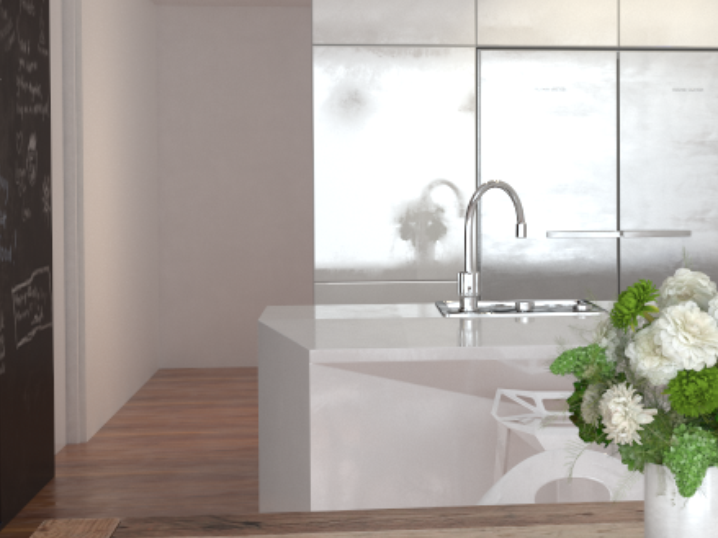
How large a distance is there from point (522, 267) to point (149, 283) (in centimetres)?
460

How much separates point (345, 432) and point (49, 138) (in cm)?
321

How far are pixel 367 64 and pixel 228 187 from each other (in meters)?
4.72

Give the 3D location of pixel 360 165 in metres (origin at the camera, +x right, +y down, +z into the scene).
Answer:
(0.01, -0.40, 5.64)

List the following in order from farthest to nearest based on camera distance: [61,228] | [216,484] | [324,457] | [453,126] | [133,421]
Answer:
1. [133,421]
2. [61,228]
3. [216,484]
4. [453,126]
5. [324,457]

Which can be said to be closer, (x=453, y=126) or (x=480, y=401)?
(x=480, y=401)

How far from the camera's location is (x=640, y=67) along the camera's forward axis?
5.64 m

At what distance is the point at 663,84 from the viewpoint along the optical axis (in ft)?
18.5

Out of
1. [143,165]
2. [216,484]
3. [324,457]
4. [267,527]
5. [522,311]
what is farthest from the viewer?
[143,165]

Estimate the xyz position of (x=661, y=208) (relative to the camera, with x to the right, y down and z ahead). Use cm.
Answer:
(120, -24, 567)

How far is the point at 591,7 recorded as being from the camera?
5611 mm

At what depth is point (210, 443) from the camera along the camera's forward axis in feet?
24.1

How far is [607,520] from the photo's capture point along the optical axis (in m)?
2.41

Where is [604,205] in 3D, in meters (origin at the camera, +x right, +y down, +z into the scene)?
(0.97, -0.25, 5.67)

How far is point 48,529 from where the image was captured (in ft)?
8.15

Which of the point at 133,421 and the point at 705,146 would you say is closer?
the point at 705,146

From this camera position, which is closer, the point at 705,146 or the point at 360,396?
the point at 360,396

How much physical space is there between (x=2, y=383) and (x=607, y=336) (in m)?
4.02

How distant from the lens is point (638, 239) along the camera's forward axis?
18.6 ft

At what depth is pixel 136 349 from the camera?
922 centimetres

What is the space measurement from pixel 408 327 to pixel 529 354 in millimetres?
435

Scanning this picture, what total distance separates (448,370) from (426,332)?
0.22 meters

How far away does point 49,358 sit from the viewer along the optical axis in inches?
258
